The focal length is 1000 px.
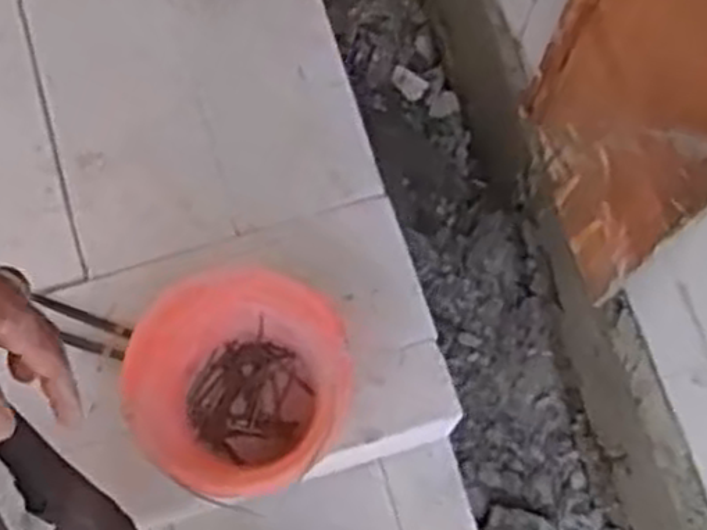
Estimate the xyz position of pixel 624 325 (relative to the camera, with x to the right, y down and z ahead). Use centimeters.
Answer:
(36.9, 8.2, 137.6)

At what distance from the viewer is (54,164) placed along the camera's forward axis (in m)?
1.279

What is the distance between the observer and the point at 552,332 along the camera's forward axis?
1.729m

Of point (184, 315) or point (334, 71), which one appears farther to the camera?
point (334, 71)

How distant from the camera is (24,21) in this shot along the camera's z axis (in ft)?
4.338

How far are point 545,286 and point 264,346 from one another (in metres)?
0.679

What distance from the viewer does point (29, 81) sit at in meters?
1.309

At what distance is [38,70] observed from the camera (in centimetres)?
131.2

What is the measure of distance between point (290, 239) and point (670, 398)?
0.531 metres

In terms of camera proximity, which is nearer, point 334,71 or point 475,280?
point 334,71

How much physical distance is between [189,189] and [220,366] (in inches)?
9.72

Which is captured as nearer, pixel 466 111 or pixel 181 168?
pixel 181 168

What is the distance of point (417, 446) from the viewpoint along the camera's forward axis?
1350 mm

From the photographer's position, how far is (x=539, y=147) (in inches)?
57.29

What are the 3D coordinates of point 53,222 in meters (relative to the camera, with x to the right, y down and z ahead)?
(-0.381, -0.054, 1.254)

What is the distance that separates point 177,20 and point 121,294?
1.308 ft

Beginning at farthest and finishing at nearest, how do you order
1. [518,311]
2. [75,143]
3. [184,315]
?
[518,311], [75,143], [184,315]

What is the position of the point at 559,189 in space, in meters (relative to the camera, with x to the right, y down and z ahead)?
(0.293, -0.108, 1.435)

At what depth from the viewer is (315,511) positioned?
52.71 inches

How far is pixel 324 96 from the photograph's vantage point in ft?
4.324

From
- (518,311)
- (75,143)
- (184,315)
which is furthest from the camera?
(518,311)

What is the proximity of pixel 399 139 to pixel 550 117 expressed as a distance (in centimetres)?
57.9

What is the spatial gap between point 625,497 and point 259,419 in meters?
0.741
